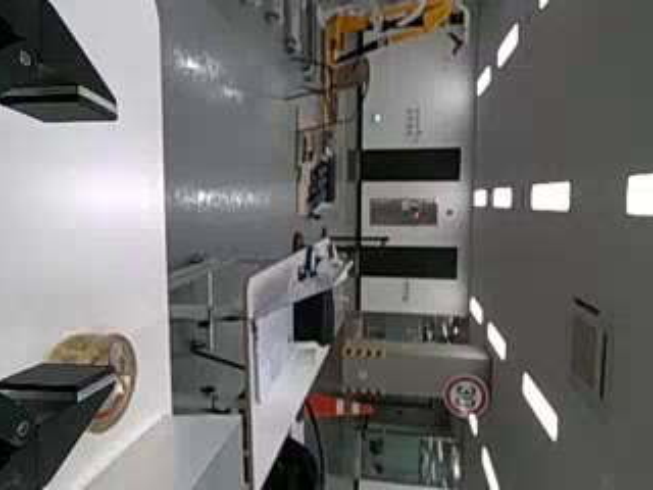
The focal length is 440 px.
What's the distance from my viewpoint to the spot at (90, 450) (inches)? Looks like 14.5 inches.
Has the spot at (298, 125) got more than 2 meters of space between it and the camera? yes
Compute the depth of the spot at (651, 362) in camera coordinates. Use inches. Maybe 117.9 inches.
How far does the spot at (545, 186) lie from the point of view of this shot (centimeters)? Roughly 486.0 centimeters.
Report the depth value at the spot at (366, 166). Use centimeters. The spot at (366, 166) sits about 785.6 centimeters away.
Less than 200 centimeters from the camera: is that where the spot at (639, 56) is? no
